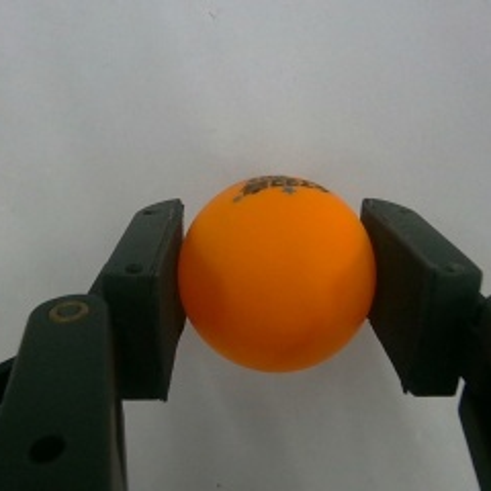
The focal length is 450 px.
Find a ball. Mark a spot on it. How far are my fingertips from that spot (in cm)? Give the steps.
Where the fingertips would meet: pixel (275, 271), depth ≈ 11.2 cm
Ball: pixel (275, 260), depth ≈ 8.7 cm
Forward = object depth - fingertip depth = 8.7 - 11.2 = -2.5 cm
Right of the fingertips ≈ -0.2 cm
Down from the fingertips ≈ -0.3 cm
Total distance = √(forward² + right² + down²) = √((-2.5)² + (-0.2)² + (-0.3)²) = 2.5 cm
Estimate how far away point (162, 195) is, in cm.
13.1
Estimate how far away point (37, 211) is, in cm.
13.3
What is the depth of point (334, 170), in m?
0.128
